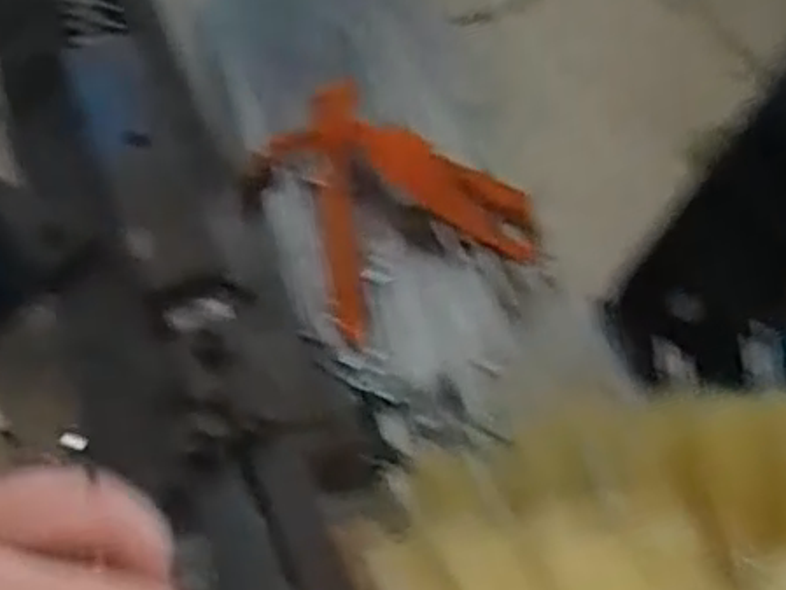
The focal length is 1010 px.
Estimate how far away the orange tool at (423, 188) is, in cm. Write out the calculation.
Edges: (247, 172), (541, 256)
Real size across the view ≈ 15.4 cm
Size in the image = √((541 − 247)² + (256 − 172)²) = 306 px
Distance from the camera = focal length × real size ÷ size in the image = 1010 × 15.4 ÷ 306 = 50.8 cm
